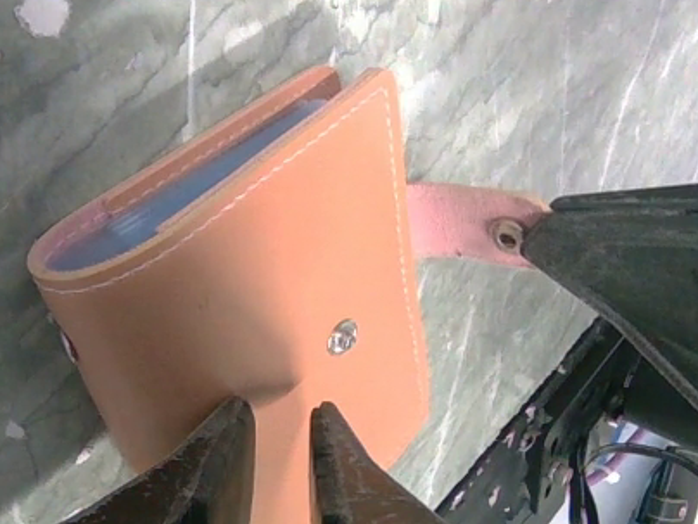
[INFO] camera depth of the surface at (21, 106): 10.9 centimeters
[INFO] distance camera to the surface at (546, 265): 17.1 centimeters
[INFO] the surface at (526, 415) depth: 33.9 centimeters
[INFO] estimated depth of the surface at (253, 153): 13.9 centimeters
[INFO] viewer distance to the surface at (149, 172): 12.9 centimeters
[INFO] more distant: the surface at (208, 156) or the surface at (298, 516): the surface at (298, 516)
